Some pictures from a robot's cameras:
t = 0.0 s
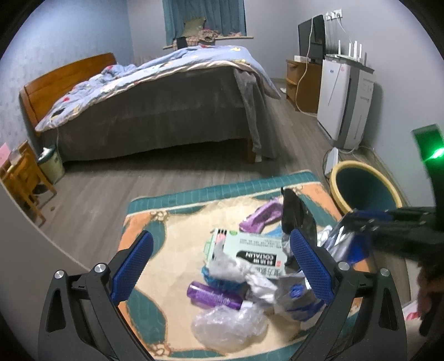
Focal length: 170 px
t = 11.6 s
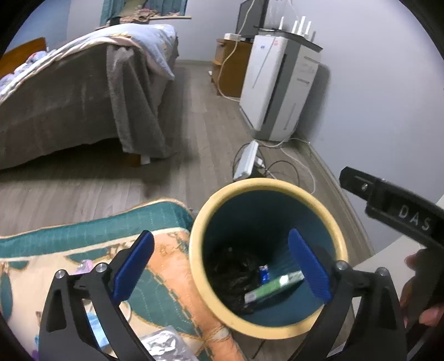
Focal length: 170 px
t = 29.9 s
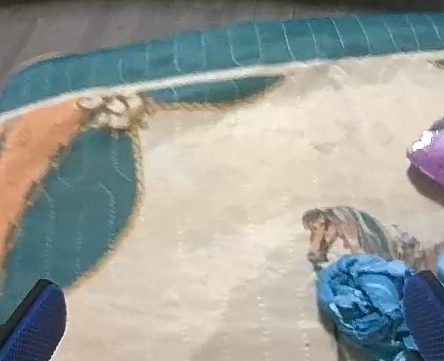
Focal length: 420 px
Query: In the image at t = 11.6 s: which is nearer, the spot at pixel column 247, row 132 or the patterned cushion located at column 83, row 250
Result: the patterned cushion located at column 83, row 250
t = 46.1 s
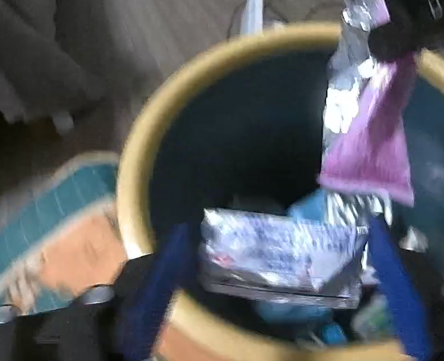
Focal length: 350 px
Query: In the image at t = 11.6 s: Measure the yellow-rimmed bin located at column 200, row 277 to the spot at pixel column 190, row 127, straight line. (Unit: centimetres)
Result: approximately 82.2 cm
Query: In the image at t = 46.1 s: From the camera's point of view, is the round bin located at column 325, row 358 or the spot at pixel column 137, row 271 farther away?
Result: the round bin located at column 325, row 358
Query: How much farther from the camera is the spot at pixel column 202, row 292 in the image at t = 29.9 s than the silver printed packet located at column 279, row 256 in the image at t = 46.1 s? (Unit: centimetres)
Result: 9.0 cm
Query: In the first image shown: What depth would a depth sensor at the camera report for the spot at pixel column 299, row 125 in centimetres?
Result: approximately 119.6 cm
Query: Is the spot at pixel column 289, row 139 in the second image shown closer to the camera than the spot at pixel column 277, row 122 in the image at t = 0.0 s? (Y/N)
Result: Y
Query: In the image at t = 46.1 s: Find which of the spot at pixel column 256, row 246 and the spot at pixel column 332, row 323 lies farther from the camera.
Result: the spot at pixel column 332, row 323
